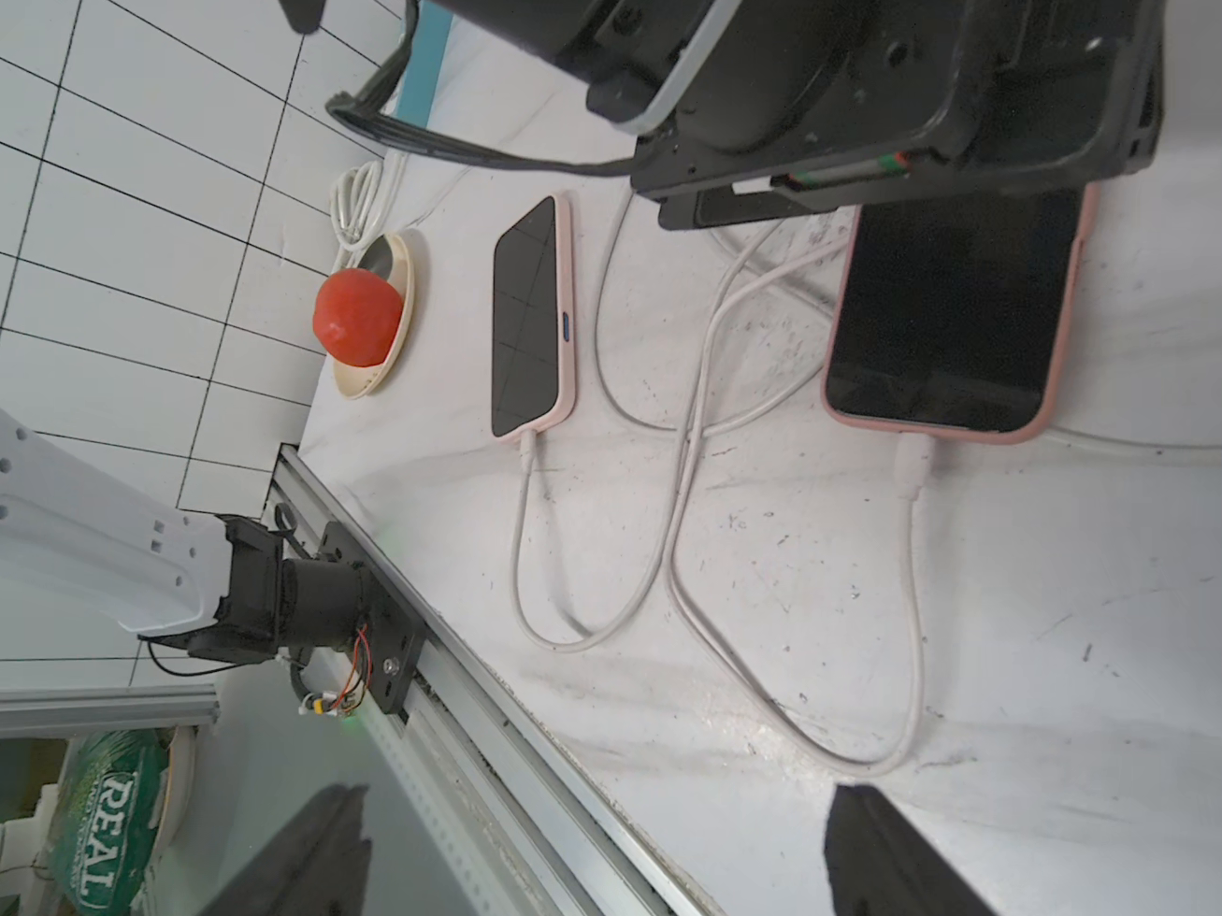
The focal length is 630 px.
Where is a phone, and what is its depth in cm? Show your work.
Pixel: (962, 270)
Edges: (846, 278), (1068, 324)
Size in the image = sqrt((1068 - 846)^2 + (324 - 278)^2) = 227 px
Physical size ≈ 7.6 cm
Distance = focal length * physical size / size in the image = 630 * 7.6 / 227 = 21.1 cm
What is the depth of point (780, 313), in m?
0.288
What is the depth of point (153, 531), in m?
0.366
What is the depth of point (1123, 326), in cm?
19.6
